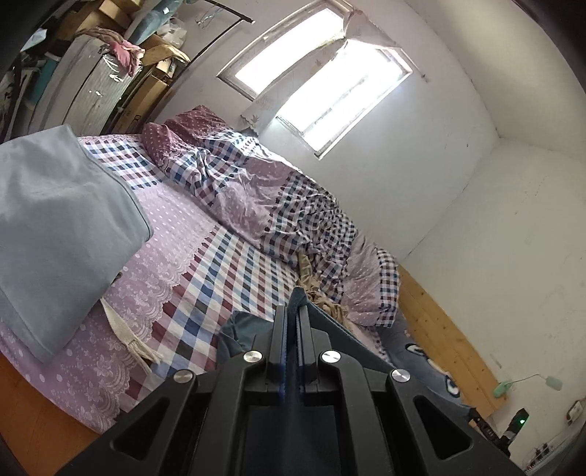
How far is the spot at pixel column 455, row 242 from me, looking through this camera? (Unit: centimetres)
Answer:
145.7 cm
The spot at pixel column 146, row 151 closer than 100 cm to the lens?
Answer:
Yes
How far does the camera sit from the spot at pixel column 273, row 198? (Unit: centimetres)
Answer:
99.2 cm
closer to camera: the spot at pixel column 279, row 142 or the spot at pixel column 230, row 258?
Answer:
The spot at pixel column 230, row 258
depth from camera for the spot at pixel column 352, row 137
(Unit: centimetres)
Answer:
138.6 cm
